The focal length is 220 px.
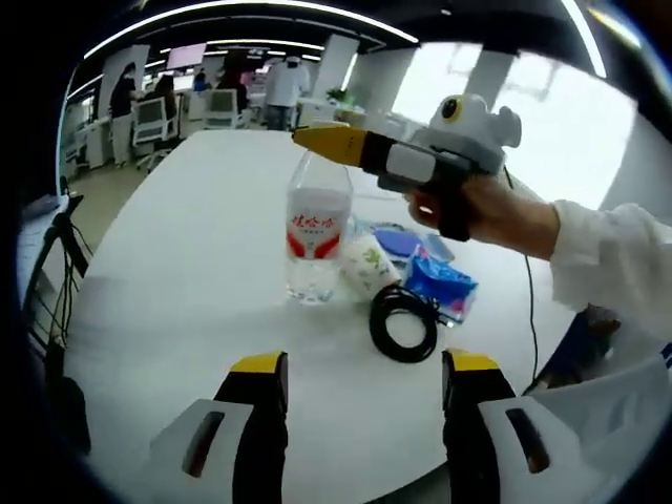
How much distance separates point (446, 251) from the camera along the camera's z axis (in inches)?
17.24

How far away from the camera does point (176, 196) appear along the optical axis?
351mm

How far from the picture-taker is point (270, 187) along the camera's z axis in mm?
471

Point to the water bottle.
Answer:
(317, 229)

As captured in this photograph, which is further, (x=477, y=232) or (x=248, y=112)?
(x=248, y=112)

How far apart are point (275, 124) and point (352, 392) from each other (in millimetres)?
2877

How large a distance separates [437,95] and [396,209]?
357.1cm

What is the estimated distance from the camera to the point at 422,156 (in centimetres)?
13.7

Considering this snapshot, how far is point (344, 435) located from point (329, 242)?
20.0cm

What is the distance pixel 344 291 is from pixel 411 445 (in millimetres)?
227

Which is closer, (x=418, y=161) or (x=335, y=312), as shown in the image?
(x=418, y=161)

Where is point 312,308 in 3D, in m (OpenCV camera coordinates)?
(-0.059, 0.063, 0.282)

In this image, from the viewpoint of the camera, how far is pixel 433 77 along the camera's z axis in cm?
271.0

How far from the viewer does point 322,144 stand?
13.1 centimetres

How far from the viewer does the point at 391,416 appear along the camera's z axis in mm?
202

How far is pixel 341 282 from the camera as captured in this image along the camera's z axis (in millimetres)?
328

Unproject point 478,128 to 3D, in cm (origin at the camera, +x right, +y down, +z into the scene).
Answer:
(10.2, -11.1, 14.5)

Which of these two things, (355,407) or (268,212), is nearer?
(355,407)
